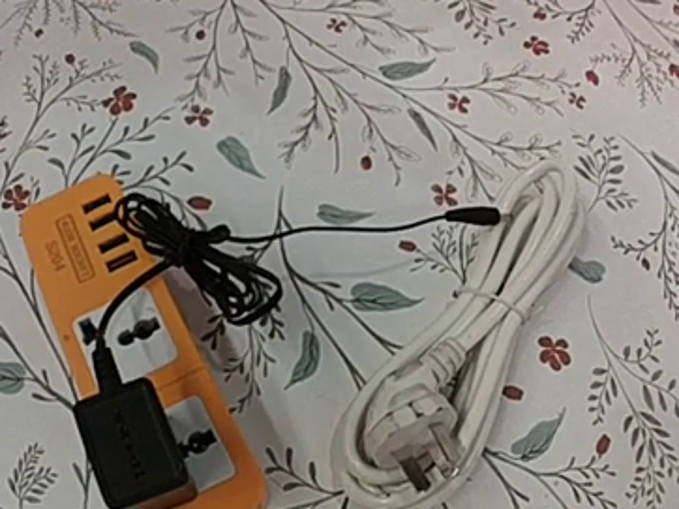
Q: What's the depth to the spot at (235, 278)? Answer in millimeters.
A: Close to 257 millimeters.
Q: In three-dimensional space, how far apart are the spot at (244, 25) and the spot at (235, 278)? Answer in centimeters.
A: approx 17.7 centimeters
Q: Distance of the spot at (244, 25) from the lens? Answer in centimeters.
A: Approximately 35.9 centimeters.
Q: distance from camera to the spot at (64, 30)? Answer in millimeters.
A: About 350 millimeters from the camera.
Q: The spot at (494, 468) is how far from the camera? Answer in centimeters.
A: It's roughly 25.4 centimeters from the lens.
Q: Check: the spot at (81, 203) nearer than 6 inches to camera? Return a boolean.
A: False
